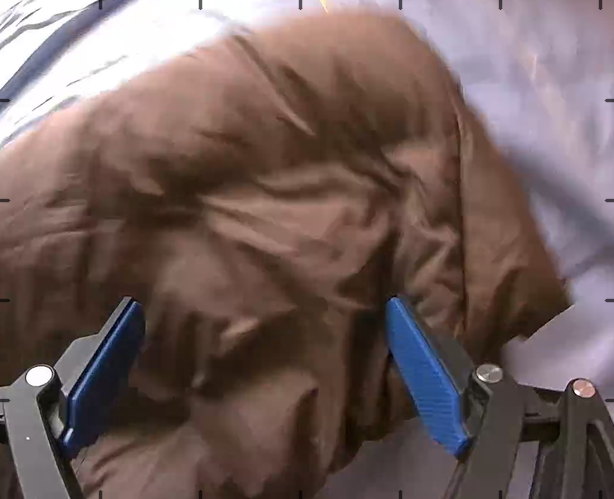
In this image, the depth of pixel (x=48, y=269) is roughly 125 millimeters.
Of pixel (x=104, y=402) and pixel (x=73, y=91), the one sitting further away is pixel (x=73, y=91).
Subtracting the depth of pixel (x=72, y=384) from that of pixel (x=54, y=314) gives 59 millimeters.
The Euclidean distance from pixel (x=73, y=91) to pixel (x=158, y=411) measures 359 millimeters.
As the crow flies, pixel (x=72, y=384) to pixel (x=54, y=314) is 79 millimeters.
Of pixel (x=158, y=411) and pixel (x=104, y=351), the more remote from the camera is pixel (x=158, y=411).
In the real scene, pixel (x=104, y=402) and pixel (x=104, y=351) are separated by 14 millimeters, point to point.
